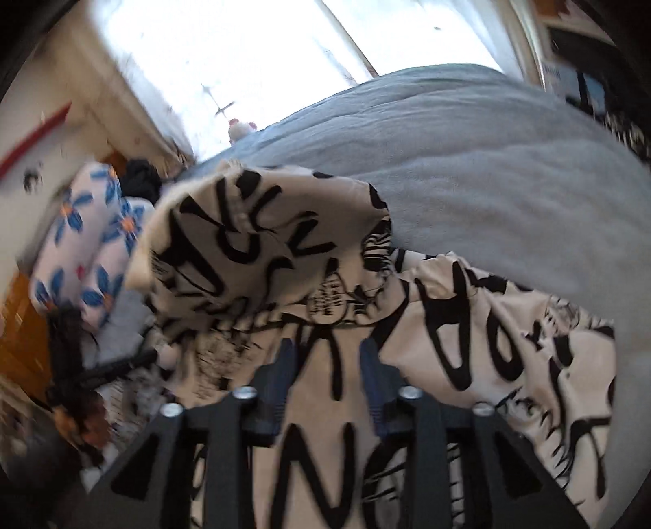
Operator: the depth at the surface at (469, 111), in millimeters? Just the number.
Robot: 346
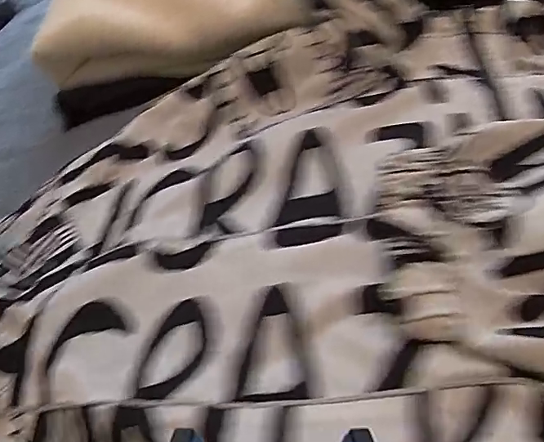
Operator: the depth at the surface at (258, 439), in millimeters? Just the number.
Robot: 190
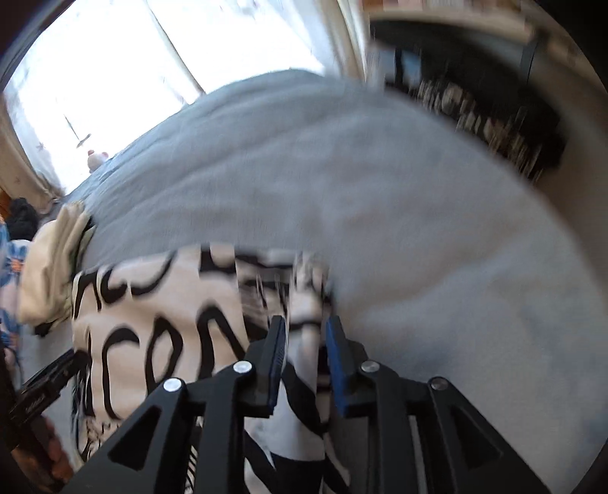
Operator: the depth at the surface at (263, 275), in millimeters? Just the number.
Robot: 160
